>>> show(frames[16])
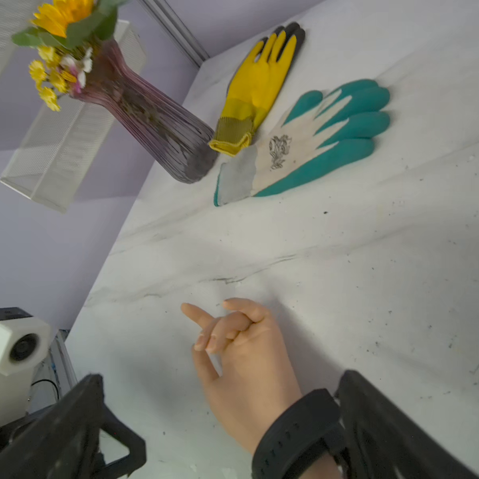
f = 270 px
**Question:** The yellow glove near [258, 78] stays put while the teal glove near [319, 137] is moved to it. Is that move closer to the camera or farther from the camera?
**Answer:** farther

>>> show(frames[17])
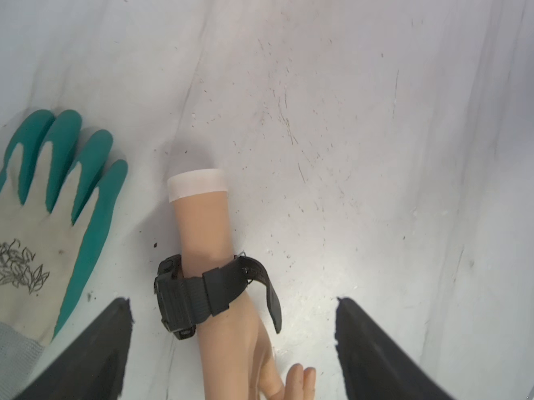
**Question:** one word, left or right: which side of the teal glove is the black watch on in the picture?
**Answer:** right

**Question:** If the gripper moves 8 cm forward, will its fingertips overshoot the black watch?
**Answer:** yes

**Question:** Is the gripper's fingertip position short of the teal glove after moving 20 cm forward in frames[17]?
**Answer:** no

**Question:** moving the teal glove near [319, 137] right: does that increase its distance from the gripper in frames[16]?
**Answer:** yes

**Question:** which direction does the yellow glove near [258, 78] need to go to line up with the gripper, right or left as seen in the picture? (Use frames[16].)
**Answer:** left

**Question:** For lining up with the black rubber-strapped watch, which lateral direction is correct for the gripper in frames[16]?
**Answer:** right

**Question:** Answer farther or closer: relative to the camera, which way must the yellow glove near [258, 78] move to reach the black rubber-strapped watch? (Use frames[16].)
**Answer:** closer

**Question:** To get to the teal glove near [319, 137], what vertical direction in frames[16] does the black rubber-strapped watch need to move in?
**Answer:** up

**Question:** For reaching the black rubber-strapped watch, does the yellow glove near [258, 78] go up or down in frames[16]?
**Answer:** down

